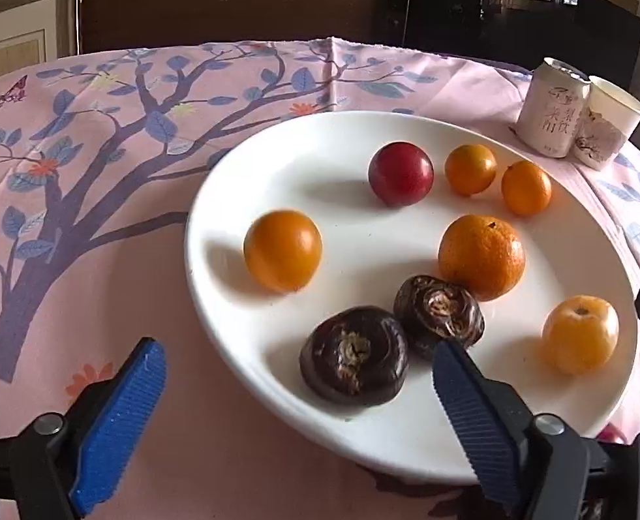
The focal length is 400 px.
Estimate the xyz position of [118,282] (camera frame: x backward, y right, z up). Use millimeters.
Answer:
(-193, -106, -13)

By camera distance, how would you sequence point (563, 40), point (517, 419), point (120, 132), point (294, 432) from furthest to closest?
point (563, 40)
point (120, 132)
point (294, 432)
point (517, 419)

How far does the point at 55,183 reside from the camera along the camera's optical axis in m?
0.243

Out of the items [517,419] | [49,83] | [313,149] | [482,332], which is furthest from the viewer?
[49,83]

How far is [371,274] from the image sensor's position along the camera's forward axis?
214 millimetres

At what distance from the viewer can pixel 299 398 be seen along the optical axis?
0.146m

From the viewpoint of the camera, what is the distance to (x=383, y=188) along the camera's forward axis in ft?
0.782

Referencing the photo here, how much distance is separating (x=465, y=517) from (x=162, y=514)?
122mm

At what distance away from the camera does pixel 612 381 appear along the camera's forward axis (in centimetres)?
14.8

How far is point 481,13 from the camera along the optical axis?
886 mm

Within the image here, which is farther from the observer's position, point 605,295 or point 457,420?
point 605,295

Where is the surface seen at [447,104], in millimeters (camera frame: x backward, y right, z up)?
(-390, 138, 163)

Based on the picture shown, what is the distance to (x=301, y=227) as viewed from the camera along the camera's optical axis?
0.177 m

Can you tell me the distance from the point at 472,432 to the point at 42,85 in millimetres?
493

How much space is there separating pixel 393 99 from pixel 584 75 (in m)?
0.208

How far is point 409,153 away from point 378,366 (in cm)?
13.8

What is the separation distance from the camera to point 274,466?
14.5cm

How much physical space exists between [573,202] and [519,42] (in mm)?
1020

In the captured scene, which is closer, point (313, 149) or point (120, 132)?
point (313, 149)

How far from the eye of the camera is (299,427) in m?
0.124

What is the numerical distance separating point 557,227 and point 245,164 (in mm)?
213

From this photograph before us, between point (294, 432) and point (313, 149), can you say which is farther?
point (313, 149)

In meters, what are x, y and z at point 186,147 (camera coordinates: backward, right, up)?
(-0.284, -0.100, 0.085)
